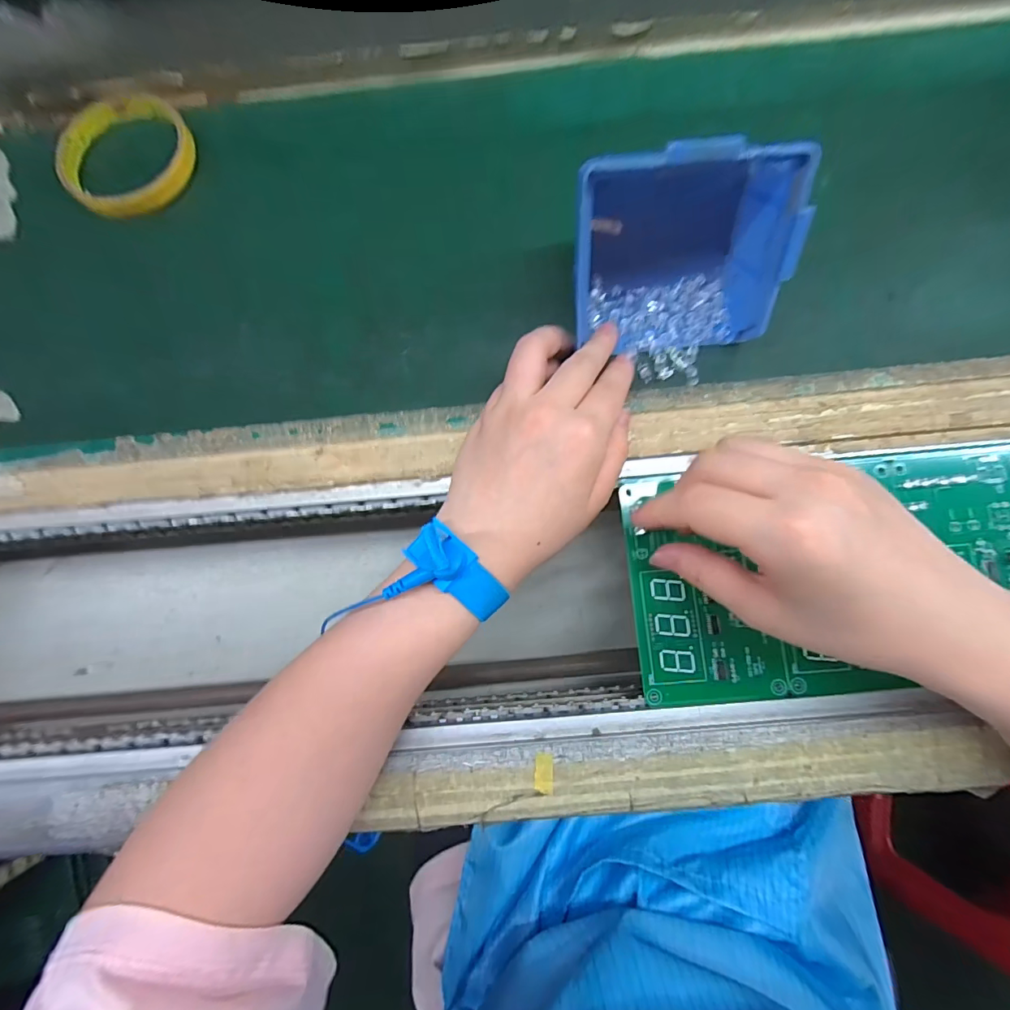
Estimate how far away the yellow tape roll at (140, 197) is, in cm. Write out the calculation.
Opposite edges: (54, 156), (197, 156)
Actual size ≈ 9.3 cm
Size in pixels = 197 − 54 = 143 px
Focal length ≈ 460 px
Depth = focal length × actual size ÷ size in pixels = 460 × 9.3 ÷ 143 = 29.9 cm
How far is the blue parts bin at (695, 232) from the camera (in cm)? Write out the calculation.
Opposite edges: (575, 237), (807, 237)
Actual size ≈ 12.2 cm
Size in pixels = 807 − 575 = 232 px
Depth = focal length × actual size ÷ size in pixels = 460 × 12.2 ÷ 232 = 24.2 cm
